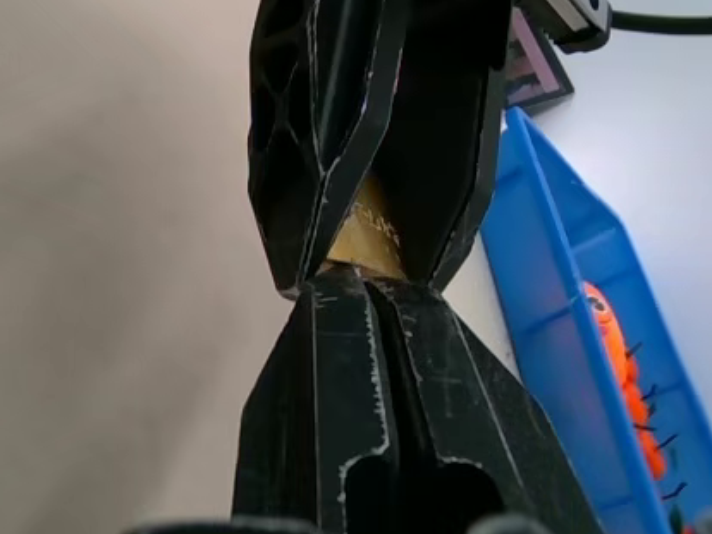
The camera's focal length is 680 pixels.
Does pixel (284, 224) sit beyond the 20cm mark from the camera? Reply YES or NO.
NO
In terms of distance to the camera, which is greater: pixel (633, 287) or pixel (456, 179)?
Pixel (633, 287)
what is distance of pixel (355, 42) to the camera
10.3cm
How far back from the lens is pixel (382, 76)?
10.3cm
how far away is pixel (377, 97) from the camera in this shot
10.2cm
